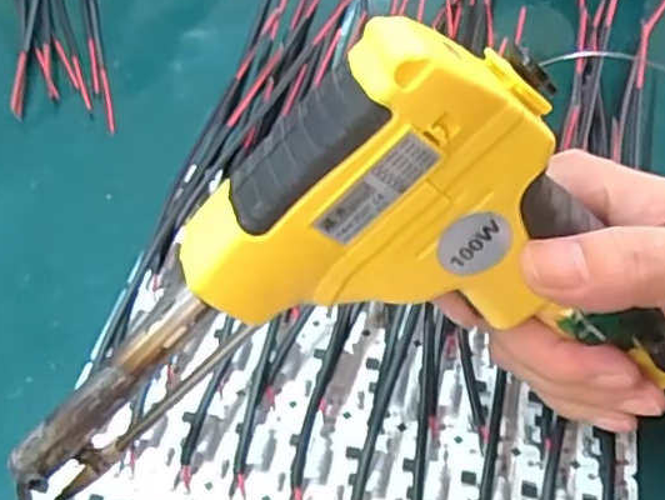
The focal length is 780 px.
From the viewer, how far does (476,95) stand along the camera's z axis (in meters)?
0.166

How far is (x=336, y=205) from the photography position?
0.175m

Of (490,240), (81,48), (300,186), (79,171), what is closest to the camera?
(300,186)

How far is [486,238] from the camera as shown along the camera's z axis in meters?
0.192

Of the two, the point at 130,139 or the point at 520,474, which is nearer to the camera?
the point at 520,474

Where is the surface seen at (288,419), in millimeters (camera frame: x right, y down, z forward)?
(-16, 59, 277)

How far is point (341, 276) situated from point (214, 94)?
220mm

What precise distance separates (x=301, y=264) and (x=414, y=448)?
112 millimetres

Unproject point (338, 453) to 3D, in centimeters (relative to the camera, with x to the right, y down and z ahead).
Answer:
(0.2, 6.9, 26.8)

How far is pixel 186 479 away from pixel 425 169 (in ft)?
0.481

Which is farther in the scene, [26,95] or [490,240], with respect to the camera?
[26,95]

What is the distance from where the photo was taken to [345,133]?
0.543ft

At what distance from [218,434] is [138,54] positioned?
8.77 inches

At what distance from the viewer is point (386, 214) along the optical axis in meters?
0.180

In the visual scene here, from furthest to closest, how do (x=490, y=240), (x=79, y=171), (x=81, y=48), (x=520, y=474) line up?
(x=81, y=48) → (x=79, y=171) → (x=520, y=474) → (x=490, y=240)

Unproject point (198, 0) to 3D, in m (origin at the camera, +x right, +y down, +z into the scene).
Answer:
(-0.076, -0.142, 0.434)

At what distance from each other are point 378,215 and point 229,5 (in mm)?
294

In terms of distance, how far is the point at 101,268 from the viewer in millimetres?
323

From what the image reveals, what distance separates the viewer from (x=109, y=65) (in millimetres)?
403

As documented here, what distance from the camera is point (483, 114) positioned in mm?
169

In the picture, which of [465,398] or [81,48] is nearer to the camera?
[465,398]

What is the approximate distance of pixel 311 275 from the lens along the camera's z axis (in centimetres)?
18.7

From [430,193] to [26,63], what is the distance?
11.98 inches
